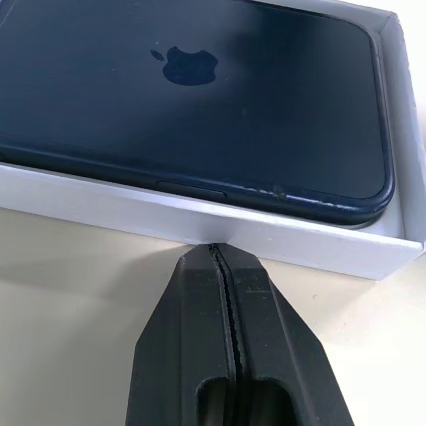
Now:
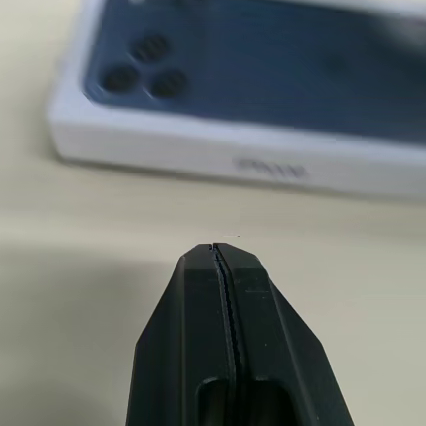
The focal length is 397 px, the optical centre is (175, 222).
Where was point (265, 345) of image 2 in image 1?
on the gripper
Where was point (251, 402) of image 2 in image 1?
on the gripper
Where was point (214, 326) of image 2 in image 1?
on the gripper
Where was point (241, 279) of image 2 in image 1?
on the gripper
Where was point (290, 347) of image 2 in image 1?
on the gripper
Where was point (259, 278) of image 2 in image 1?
on the gripper
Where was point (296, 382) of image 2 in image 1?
on the gripper
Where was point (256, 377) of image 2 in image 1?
on the gripper
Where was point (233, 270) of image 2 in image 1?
on the gripper
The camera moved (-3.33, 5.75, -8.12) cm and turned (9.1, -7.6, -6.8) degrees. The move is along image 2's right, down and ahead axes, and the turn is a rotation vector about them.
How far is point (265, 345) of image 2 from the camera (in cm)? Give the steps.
In image 1: it moves with the camera, so can't triangulate
Depth by eye ~ 6.1 cm
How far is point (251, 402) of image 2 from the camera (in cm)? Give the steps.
In image 1: it moves with the camera, so can't triangulate
Depth by eye ~ 5.8 cm
